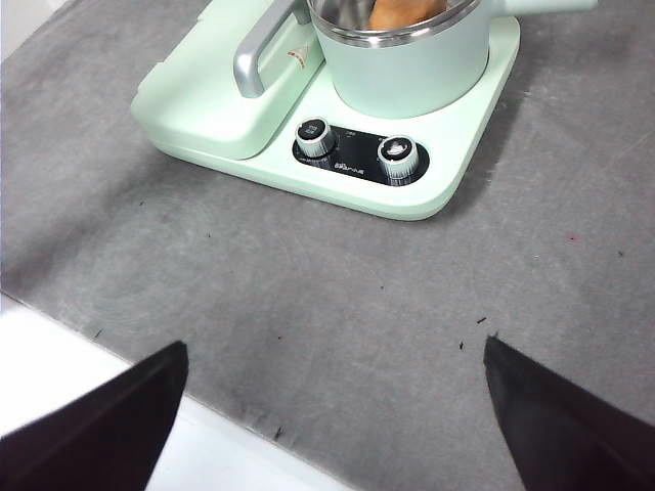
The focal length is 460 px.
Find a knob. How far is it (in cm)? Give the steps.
Position in the image: (314, 137)
Edges: (306, 120), (323, 155)
Apparent span = sqrt((323 - 306)^2 + (155 - 120)^2) = 39 px
Actual span: about 3.7 cm
Distance = focal length * actual span / apparent span = 460 * 3.7 / 39 = 43.6 cm
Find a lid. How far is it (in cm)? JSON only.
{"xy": [189, 104], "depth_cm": 47.1}
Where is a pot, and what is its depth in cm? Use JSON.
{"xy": [405, 72], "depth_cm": 38.6}
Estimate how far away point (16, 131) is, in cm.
68.7
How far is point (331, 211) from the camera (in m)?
0.467
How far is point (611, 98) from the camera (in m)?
0.453
